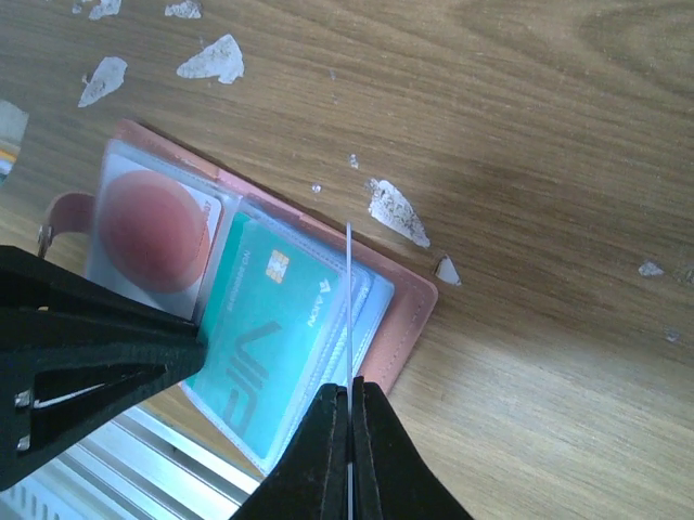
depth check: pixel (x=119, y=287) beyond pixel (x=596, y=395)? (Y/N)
Y
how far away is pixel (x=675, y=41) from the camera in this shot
About 4.4 inches
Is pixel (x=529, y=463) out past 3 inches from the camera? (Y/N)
Y
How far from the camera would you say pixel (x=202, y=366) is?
About 7.2 inches
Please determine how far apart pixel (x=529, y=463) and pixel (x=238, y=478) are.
About 5.2 inches
